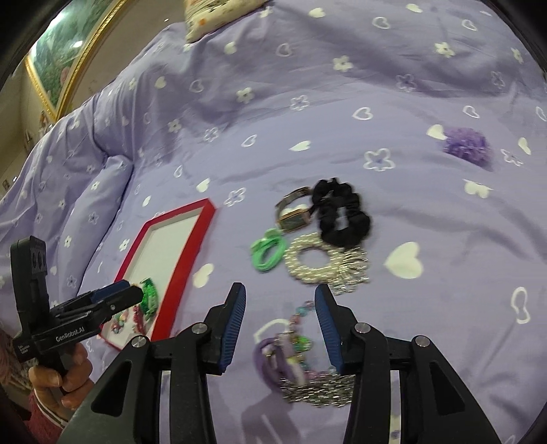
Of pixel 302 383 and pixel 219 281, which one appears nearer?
pixel 302 383

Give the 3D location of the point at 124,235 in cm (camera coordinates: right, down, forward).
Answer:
(-45.3, 0.5, 50.1)

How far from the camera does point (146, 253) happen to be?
0.393 m

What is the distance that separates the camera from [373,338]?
0.068m

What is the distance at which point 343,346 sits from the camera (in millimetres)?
69

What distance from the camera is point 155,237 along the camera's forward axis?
417 mm

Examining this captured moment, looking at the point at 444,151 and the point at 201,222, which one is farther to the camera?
the point at 201,222

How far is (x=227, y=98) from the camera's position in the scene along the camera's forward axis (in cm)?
44.1

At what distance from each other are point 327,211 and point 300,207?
58 millimetres

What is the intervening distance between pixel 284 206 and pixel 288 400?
232 millimetres

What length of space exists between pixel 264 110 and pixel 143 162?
19.98 inches

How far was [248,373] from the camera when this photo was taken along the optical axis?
0.159 metres

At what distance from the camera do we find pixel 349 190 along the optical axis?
225mm

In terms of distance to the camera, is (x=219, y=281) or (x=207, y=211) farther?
(x=207, y=211)

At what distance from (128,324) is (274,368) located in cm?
28.8

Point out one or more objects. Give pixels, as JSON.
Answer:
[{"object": "painting", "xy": [65, 51]}]

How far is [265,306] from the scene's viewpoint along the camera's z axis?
0.205 metres

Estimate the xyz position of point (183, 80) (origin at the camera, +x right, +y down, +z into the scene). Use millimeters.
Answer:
(-256, -418, 414)
